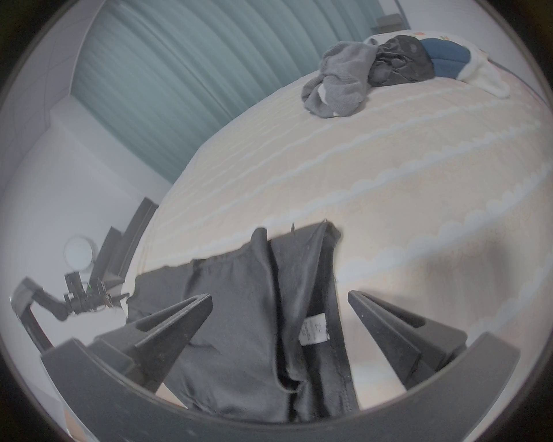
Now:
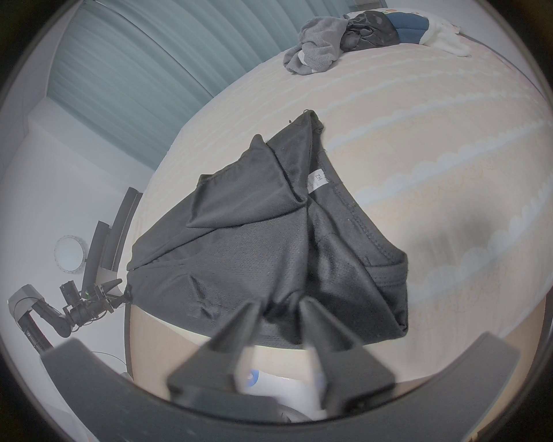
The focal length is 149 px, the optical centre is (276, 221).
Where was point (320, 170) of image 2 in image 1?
[322, 316]
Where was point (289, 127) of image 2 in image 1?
[297, 235]
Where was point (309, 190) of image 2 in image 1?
[304, 344]
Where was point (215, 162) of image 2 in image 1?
[215, 224]
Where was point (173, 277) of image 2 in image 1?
hidden
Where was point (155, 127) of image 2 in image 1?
[174, 142]
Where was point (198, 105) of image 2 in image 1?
[217, 125]
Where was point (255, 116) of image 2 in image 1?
[263, 172]
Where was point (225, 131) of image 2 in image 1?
[230, 181]
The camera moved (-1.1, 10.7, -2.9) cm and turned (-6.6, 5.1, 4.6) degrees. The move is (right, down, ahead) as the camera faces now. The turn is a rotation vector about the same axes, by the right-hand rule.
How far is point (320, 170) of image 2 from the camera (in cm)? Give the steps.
Same point in image 1: (322, 316)
Lens distortion: too large to triangulate
Depth by eye ≈ 13.8 cm
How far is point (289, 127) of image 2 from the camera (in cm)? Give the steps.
Same point in image 1: (297, 235)
Lens distortion: too large to triangulate
Depth by eye ≈ 16.3 cm
